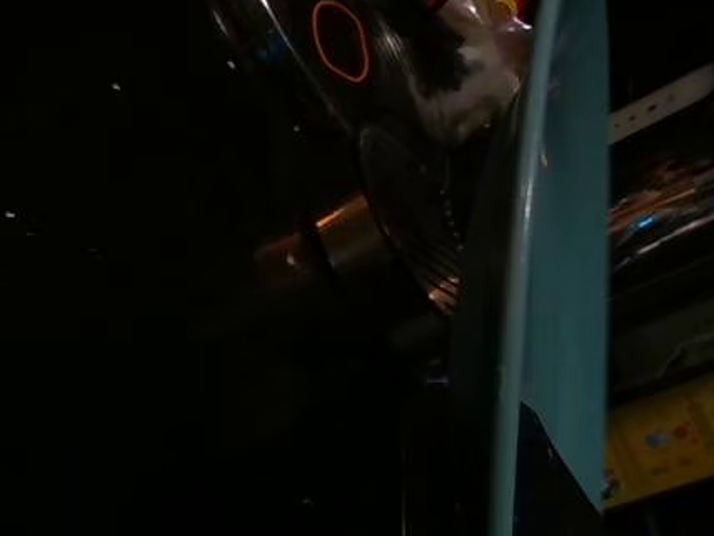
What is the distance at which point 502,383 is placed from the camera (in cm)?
7.2

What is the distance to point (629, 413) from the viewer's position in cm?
45.2

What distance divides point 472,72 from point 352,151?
0.26 metres

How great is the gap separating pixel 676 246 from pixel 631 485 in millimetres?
184

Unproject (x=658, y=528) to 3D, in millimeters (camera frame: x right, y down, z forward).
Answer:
(216, 186, 460)

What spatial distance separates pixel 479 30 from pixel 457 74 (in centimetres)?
4.0

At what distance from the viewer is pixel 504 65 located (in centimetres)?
58.9

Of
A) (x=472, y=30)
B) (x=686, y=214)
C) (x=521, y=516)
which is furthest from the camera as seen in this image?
(x=472, y=30)

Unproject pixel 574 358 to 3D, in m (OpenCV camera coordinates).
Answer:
(0.066, 0.027, 0.201)

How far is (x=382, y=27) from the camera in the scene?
514 millimetres

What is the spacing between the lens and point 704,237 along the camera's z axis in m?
0.36

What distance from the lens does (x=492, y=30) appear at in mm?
585

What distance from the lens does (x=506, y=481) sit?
6.7 cm

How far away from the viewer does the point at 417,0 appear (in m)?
0.54

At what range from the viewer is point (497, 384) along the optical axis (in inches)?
2.84

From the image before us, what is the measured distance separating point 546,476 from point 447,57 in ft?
1.79

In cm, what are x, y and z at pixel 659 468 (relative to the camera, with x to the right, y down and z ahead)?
(21.0, 13.9, 44.8)

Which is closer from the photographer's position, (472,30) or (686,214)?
(686,214)

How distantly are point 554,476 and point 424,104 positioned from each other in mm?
504

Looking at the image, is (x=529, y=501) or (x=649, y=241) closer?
(x=529, y=501)

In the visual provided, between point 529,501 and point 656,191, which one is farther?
point 656,191

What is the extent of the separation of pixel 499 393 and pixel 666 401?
42.8 centimetres

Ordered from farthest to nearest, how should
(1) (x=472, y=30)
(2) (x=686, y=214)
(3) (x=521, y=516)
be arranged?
(1) (x=472, y=30)
(2) (x=686, y=214)
(3) (x=521, y=516)
